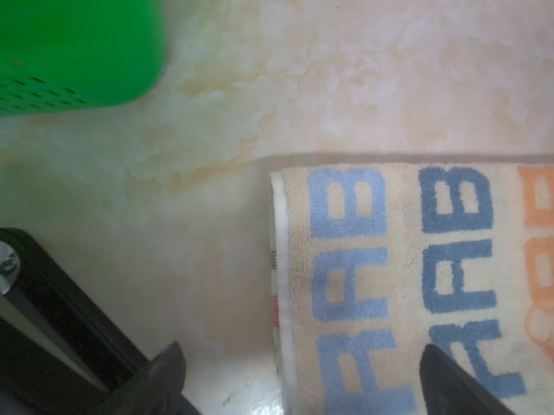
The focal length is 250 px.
<question>TCP to the green basket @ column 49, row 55, side/vertical/depth components? Report lengths in mm. Roughly is fine. Number only. Use signs: + is right and up and forward.</question>
<answer>-91, 98, 45</answer>
<question>What horizontal-and-vertical displacement aligns the gripper with the beige towel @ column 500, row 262? Report lengths in mm. Roughly is fine. Number only. Use signs: + is right and up.</question>
<answer>112, 7</answer>
<question>How far is the beige towel beyond where the jaws currently end, along the gripper axis? Report lengths in mm. Roughly is fine. Number only.</question>
<answer>48</answer>
